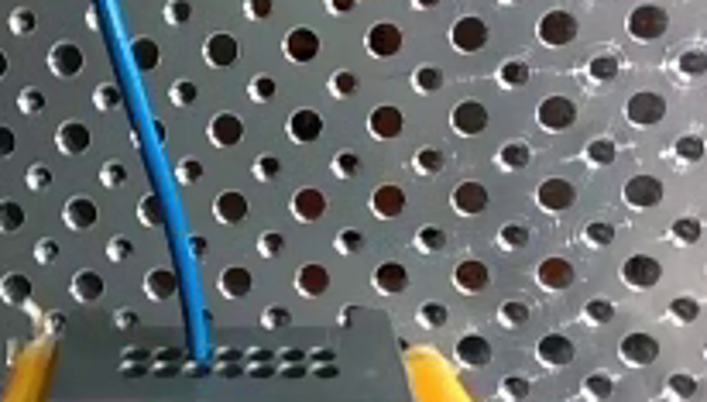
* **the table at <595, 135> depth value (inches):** 10.3
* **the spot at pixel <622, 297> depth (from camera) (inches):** 10.6
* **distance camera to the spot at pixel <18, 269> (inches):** 10.5
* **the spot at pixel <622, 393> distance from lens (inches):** 10.8
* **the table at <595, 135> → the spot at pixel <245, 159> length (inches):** 3.4
